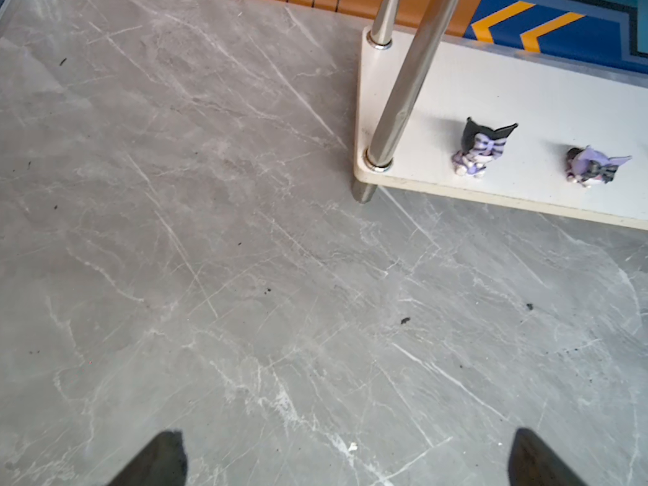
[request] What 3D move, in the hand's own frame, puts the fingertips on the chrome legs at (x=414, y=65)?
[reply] 5.4 cm right, 4.4 cm up and 25.4 cm forward
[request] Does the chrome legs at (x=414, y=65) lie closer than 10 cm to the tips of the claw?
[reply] no
